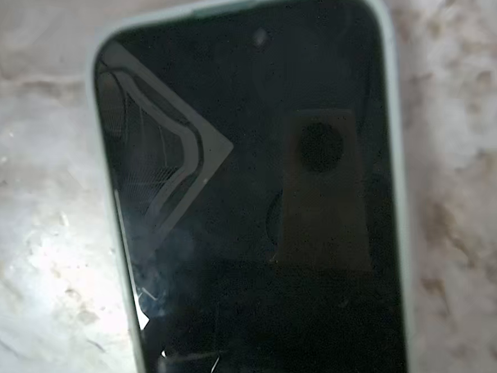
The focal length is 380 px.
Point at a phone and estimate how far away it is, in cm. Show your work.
Location: (252, 233)
Edge pixels: (122, 291), (408, 266)
Apparent span = sqrt((408 - 122)**2 + (291 - 266)**2) = 287 px
True span ~ 7.9 cm
Distance = focal length * true span / apparent span = 380 * 7.9 / 287 = 10.5 cm
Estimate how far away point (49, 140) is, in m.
0.107
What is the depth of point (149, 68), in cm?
9.6
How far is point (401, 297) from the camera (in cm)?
9.6
